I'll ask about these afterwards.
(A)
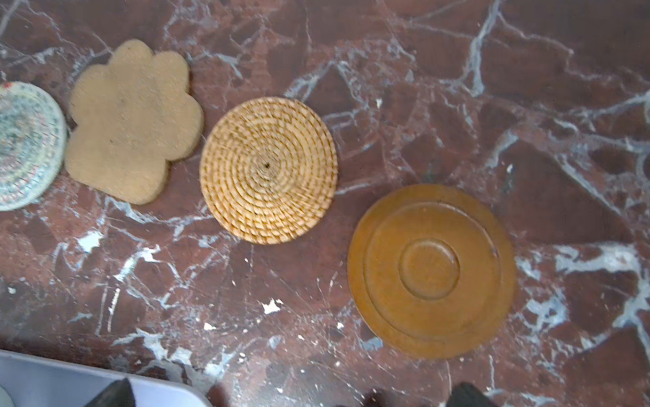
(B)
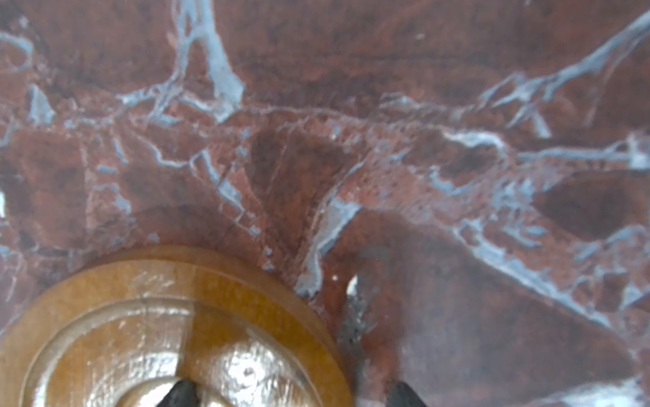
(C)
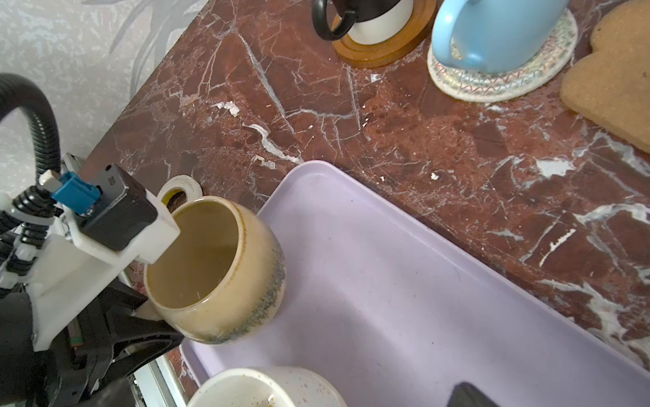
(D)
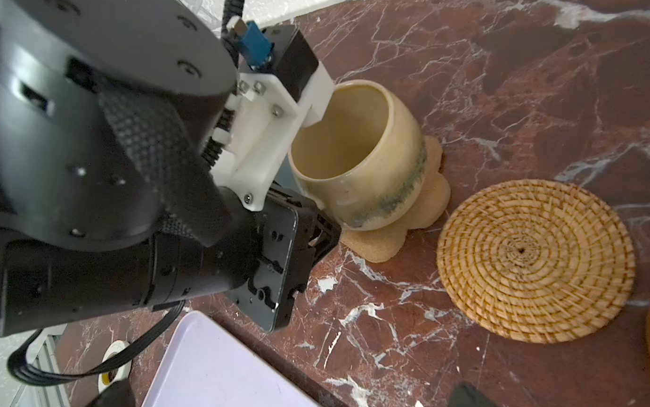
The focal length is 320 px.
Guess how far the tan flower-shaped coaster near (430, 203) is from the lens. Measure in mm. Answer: 281 mm
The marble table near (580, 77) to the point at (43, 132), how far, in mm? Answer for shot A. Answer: 417 mm
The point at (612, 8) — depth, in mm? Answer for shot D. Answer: 279 mm
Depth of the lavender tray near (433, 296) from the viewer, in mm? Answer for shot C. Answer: 245 mm
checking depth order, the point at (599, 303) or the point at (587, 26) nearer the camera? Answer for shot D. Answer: the point at (599, 303)
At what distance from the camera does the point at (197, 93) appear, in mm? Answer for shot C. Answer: 448 mm
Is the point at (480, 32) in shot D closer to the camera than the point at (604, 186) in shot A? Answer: no
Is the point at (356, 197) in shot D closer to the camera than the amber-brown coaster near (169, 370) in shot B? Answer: no
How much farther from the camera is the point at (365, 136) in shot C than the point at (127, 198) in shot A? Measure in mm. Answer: 85 mm
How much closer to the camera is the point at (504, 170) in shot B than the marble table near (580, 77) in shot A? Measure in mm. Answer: 165 mm
